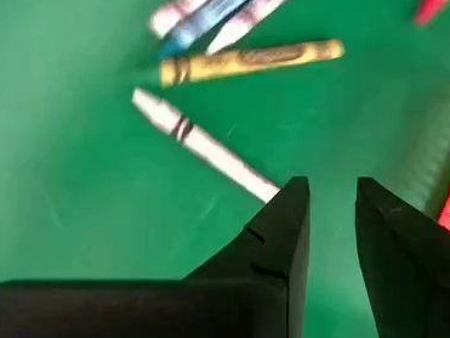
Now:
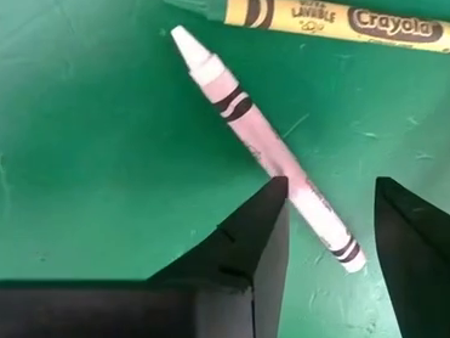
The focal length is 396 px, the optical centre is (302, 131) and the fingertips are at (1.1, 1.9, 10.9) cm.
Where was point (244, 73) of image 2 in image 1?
[185, 109]
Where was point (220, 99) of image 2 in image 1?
[172, 128]
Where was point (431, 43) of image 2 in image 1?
[299, 58]
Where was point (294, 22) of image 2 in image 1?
[205, 72]
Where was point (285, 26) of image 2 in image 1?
[200, 75]
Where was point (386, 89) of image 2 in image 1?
[282, 95]
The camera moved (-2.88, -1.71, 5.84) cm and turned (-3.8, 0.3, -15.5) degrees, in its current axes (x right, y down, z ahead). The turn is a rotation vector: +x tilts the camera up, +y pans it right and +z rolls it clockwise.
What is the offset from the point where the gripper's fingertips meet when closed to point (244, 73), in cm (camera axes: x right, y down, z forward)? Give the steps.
Same point in image 1: (185, 109)
Lens distortion: small
Without the rotation = (185, 109) rotated by (3.8, -0.3, 15.5) degrees = (196, 52)
Disparity in x = 196 - 244 = -48 px
Pixels from centre = 196 - 302 = -106 px
Depth = (focal length × move right - pixels from centre × move ahead) / disparity = (396 × (-2.88) - (-106) × 5.84) / (-48) = (-1140.48 - (-619.04)) / (-48) = -521.44 / (-48) = 10.9 cm
Right of the camera = (x - centre x) × depth / focal length = (244 - 302) × 10.9 / 396 = -1.6 cm
Down from the camera = (y - centre y) × depth / focal length = (73 - 131) × 10.9 / 396 = -1.6 cm
Offset = (right, down, depth) - fingertips = (-1.6, -1.6, 10.9) - (1.1, 1.9, 10.9) = (-2.7, -3.5, 0.0) cm
Would closing now pinch that exact spot? no
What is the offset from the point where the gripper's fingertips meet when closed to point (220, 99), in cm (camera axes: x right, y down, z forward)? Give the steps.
Same point in image 1: (172, 128)
Lens distortion: small
Without the rotation = (172, 128) rotated by (3.8, -0.3, 15.5) degrees = (178, 67)
Disparity in x = 178 - 220 = -42 px
Pixels from centre = 178 - 302 = -124 px
Depth = (focal length × move right - pixels from centre × move ahead) / disparity = (396 × (-2.88) - (-124) × 5.84) / (-42) = (-1140.48 - (-724.16)) / (-42) = -416.32 / (-42) = 9.9 cm
Right of the camera = (x - centre x) × depth / focal length = (220 - 302) × 9.9 / 396 = -2.1 cm
Down from the camera = (y - centre y) × depth / focal length = (99 - 131) × 9.9 / 396 = -0.8 cm
Offset = (right, down, depth) - fingertips = (-2.1, -0.8, 9.9) - (1.1, 1.9, 10.9) = (-3.2, -2.7, -1.0) cm
Would closing now pinch that exact spot? no
